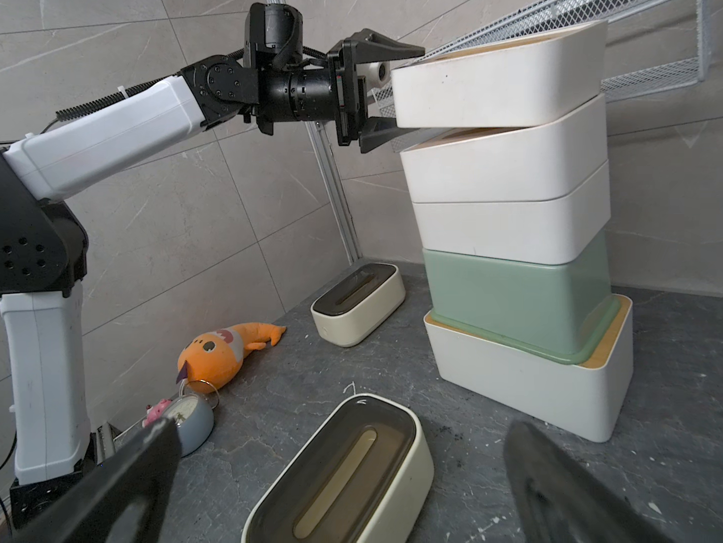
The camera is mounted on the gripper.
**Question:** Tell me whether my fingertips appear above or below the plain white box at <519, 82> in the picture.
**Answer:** below

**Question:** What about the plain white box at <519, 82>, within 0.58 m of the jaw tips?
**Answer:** yep

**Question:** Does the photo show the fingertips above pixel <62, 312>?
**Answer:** nope

